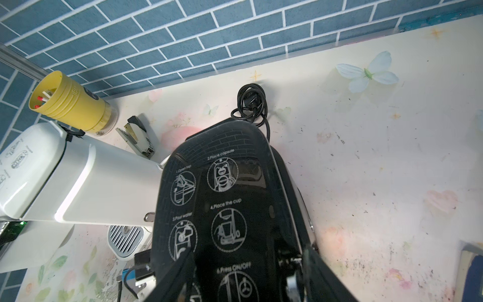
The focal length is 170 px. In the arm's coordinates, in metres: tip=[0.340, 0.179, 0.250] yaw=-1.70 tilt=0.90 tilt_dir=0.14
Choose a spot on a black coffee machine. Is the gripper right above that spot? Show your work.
Black coffee machine: at (234, 250)
Spot straight below the gripper: (286, 239)
Offset right in the image: about -0.001 m
Offset up in the image: about 0.003 m
Image right, in the arm's axes = (cos(yaw), sin(yaw)) = (cos(-1.70), sin(-1.70)) = (-0.129, -0.992)
Image up, in the arm's axes = (-sin(yaw), cos(yaw)) = (0.992, -0.129)
Move = offset right * image right + offset up * image up = -0.001 * (-0.129, -0.992) + 0.003 * (0.992, -0.129) = (0.003, 0.001) m
Target = tip + move = (0.340, 0.179) + (0.003, 0.001) = (0.343, 0.180) m
Length of the move = sqrt(0.003^2 + 0.001^2) = 0.003 m
Lined up (within 0.02 m)? 0.003 < 0.02, so yes
